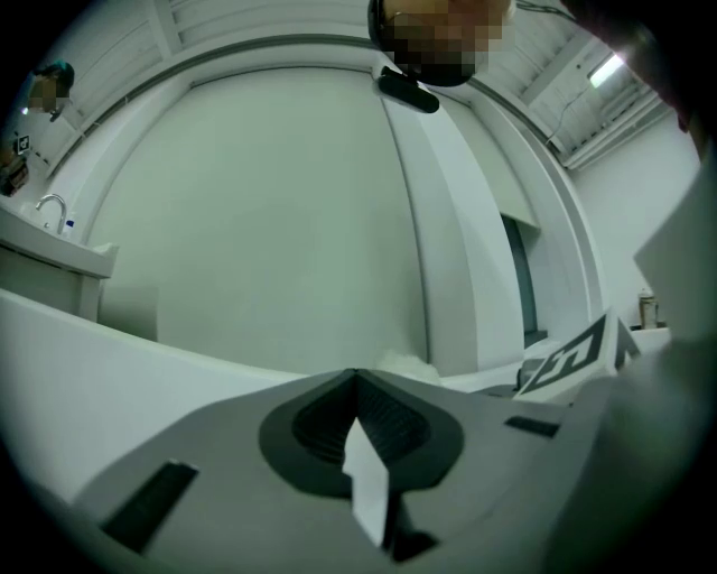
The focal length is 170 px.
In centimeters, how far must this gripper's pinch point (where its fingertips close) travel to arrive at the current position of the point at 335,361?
32.9

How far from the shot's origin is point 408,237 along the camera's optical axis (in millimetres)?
522

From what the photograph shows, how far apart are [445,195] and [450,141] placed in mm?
297

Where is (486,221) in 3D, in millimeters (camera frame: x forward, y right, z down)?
(389, 356, -188)

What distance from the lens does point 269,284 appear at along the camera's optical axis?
39.8cm

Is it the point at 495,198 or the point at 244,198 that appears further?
the point at 495,198

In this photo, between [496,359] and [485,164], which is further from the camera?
[485,164]

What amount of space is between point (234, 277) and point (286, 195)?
28.1 centimetres

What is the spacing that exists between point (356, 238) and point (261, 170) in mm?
398

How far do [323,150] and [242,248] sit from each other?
0.453m

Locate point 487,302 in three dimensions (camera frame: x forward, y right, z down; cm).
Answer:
(33.4, 29.5, 3.1)

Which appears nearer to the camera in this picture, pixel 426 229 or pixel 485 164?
pixel 426 229

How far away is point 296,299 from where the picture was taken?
40.8 centimetres

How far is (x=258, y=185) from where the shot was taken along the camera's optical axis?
43.4 centimetres

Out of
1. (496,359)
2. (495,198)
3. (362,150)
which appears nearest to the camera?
(496,359)

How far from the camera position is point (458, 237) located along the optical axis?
0.369 metres

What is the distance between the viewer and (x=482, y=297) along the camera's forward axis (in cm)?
33.2

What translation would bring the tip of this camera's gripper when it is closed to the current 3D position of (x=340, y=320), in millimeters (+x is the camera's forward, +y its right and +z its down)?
(316, -58, 27)

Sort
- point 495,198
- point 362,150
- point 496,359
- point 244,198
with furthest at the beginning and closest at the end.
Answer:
1. point 495,198
2. point 362,150
3. point 244,198
4. point 496,359

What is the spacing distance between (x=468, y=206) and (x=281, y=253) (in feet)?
1.695

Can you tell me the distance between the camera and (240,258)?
1.276 ft

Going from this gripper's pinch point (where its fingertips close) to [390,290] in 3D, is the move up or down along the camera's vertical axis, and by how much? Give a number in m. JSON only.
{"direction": "up", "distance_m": 0.047}

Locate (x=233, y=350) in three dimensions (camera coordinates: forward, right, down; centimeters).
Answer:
(34.7, -31.0, 15.2)

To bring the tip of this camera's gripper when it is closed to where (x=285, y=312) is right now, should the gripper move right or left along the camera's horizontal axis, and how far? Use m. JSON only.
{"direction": "left", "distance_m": 0.192}

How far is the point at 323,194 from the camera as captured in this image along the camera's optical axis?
47.9 cm

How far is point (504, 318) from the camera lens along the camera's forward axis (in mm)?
338

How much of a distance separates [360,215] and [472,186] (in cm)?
35.9
